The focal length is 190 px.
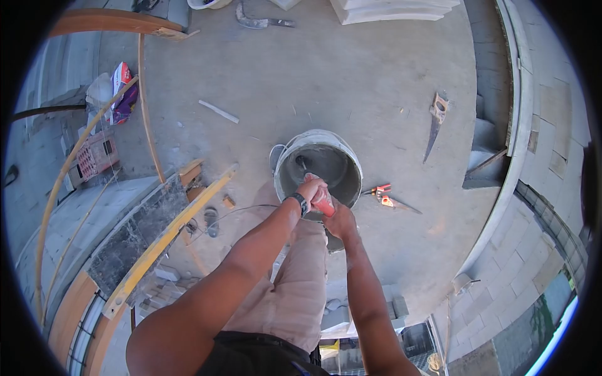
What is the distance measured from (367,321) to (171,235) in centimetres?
69.7

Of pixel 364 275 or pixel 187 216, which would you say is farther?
pixel 187 216

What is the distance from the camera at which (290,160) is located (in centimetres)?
84.4

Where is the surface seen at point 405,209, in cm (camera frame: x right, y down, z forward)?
(68.9, 12.5, 113.3)

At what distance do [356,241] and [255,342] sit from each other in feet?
1.21

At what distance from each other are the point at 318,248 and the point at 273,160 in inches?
20.03

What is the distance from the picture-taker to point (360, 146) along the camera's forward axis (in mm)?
948

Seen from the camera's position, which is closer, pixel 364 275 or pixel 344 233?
pixel 364 275

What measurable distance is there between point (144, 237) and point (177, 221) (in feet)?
0.50

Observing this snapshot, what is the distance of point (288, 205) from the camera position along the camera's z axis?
48.2cm

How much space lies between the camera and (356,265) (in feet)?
1.46

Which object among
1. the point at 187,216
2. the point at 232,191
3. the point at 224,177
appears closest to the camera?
the point at 187,216

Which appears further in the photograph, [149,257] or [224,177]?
[224,177]

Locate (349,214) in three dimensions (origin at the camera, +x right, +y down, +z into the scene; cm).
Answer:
(13.9, 6.9, 53.9)

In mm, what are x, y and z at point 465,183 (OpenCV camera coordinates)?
(1173, -50, 996)

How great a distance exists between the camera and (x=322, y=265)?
2.137ft

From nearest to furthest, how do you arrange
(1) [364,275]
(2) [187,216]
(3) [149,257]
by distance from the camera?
(1) [364,275]
(3) [149,257]
(2) [187,216]

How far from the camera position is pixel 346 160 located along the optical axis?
0.85 meters

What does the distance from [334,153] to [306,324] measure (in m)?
0.69

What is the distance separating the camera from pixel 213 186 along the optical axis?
0.84 m

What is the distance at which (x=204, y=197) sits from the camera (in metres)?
0.79

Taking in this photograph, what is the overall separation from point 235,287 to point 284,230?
204 mm

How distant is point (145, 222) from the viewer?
1.742ft
